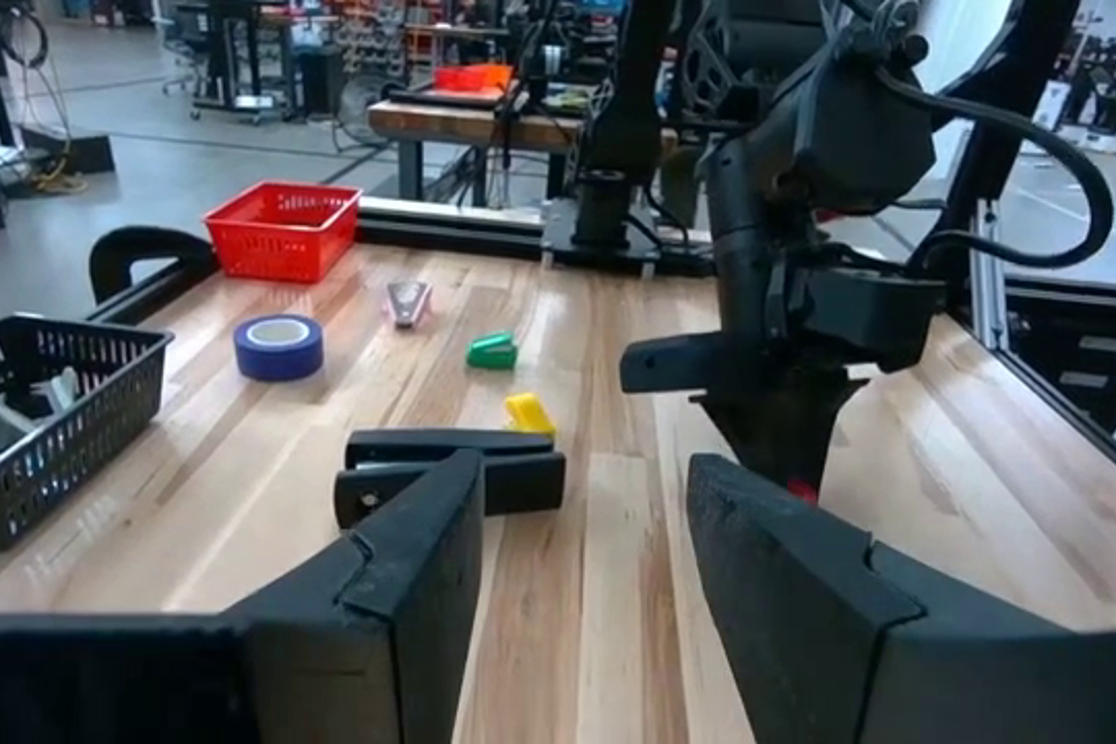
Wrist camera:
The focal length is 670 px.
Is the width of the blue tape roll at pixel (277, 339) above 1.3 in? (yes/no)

yes

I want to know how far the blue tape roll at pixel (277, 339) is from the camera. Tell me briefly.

Close to 18.7 in.

